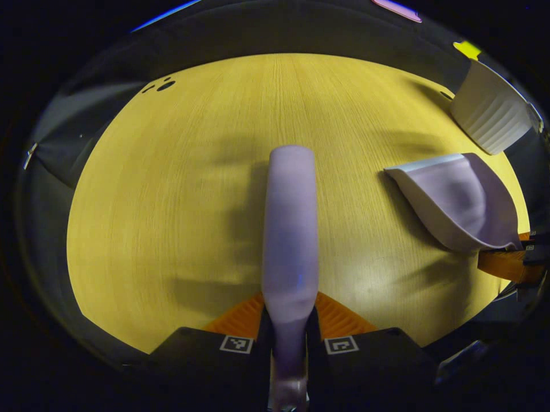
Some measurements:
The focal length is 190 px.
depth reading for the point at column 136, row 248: 170 millimetres.
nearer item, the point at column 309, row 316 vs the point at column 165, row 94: The point at column 309, row 316.
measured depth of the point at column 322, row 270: 151 millimetres.
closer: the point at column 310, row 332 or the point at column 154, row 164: The point at column 310, row 332.
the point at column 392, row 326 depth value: 119 millimetres.
